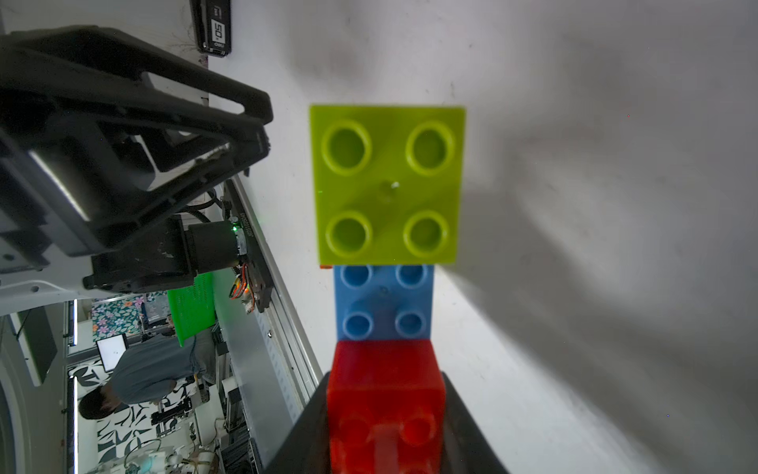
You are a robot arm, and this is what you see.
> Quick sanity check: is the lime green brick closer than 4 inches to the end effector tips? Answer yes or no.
Yes.
